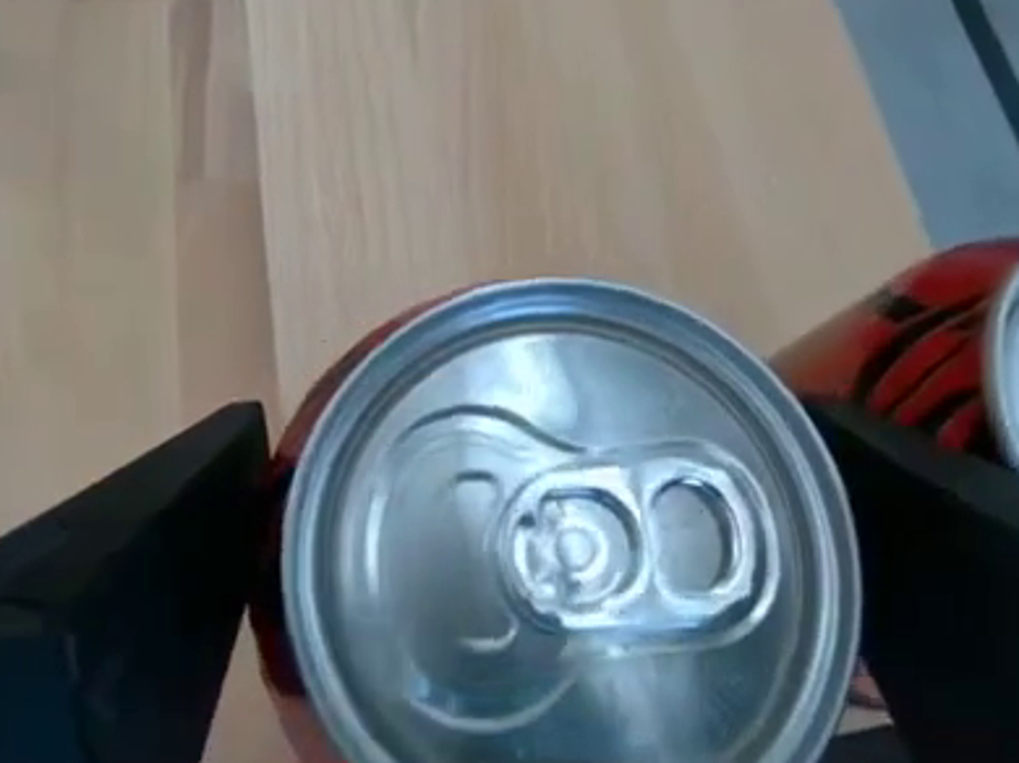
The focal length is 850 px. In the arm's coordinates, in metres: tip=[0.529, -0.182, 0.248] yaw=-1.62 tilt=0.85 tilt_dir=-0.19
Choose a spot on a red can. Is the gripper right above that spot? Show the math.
Red can: at (563, 531)
Spot straight below the gripper: (530, 454)
Offset right in the image ≈ -0.004 m
Offset up in the image ≈ -0.015 m
Image right, in the arm's axes = (cos(yaw), sin(yaw)) = (cos(-1.62), sin(-1.62)) = (-0.049, -0.999)
Image up, in the arm's axes = (-sin(yaw), cos(yaw)) = (0.999, -0.049)
Move = offset right × image right + offset up × image up = -0.004 × (-0.049, -0.999) + (-0.015) × (0.999, -0.049) = (-0.015, 0.005) m
Target = tip + move = (0.529, -0.182) + (-0.015, 0.005) = (0.514, -0.177) m
Length of the move = √((-0.015)² + 0.005²) = 0.016 m
Lined up (within 0.02 m)? 0.016 < 0.02, so yes
